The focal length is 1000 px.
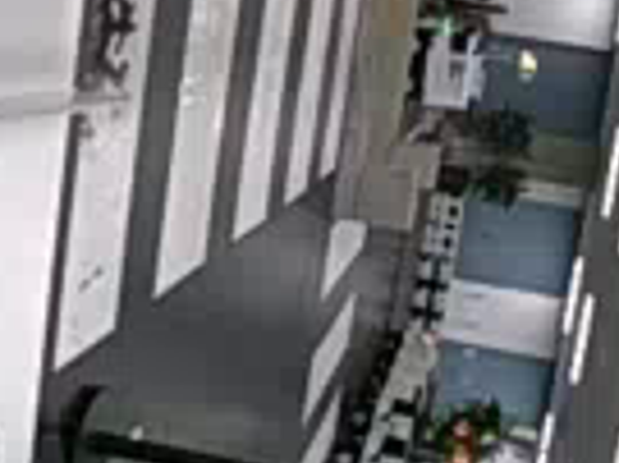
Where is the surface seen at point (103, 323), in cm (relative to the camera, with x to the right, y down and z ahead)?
(-60.1, 26.4, 301.5)

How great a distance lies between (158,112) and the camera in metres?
3.070

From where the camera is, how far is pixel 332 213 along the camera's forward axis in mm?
6858

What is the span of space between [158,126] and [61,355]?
0.763 m

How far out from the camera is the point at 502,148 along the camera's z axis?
13982mm

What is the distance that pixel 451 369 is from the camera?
14.819 m

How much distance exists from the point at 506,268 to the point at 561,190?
143.0 cm

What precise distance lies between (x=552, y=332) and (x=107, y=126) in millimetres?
12363

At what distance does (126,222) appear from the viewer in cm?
301.2

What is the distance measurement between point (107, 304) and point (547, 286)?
11.941 meters

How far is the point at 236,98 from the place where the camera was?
3930 mm

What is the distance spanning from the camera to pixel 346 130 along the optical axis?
6.857 meters

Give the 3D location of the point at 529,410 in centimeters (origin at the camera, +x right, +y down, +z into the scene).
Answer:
(319.7, 255.9, 1444.9)

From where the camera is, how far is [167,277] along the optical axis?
350.9cm

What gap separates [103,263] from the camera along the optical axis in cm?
291.5

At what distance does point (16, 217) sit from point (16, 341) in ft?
0.302

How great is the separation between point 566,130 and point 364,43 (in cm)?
761.7

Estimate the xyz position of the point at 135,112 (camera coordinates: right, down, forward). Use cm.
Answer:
(-49.8, -35.0, 289.9)
